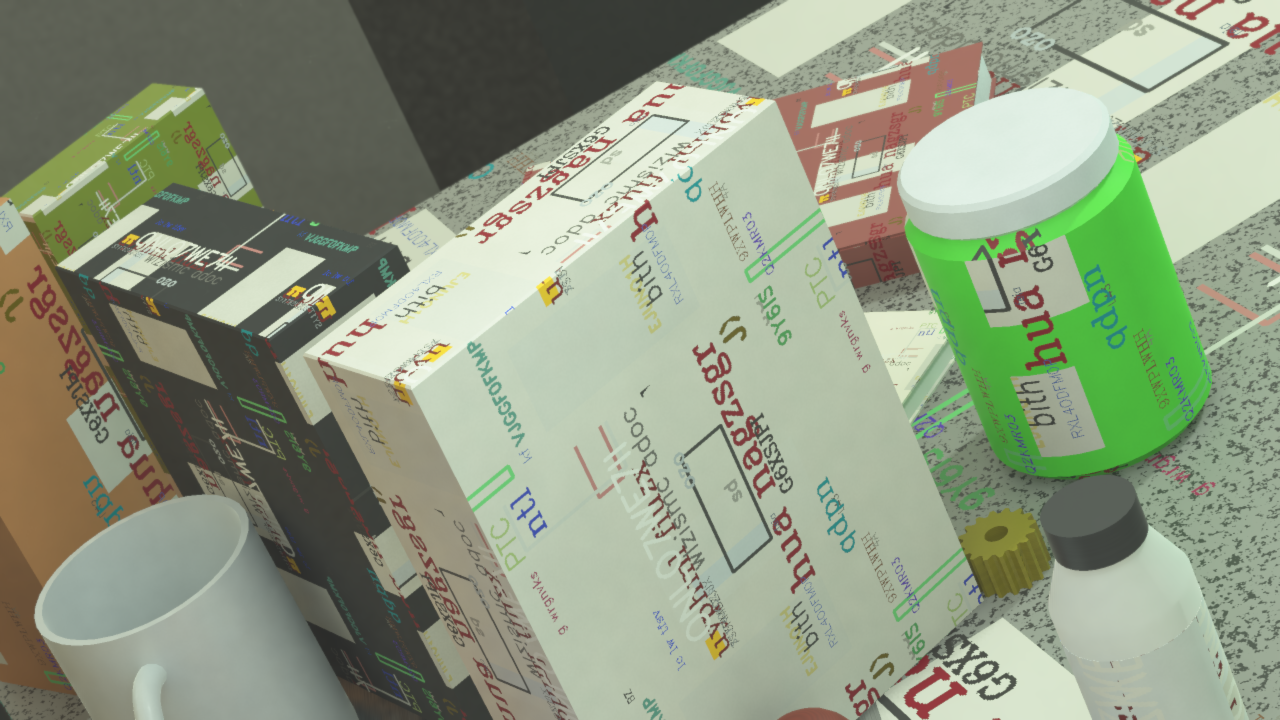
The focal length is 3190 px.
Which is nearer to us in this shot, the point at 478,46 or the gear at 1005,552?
The gear at 1005,552
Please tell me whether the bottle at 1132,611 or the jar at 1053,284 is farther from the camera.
The jar
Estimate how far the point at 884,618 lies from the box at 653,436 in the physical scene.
12.8cm
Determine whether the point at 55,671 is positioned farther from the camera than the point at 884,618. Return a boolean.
True
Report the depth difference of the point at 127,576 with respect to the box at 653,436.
19.5cm
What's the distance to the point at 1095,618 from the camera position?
95.9cm
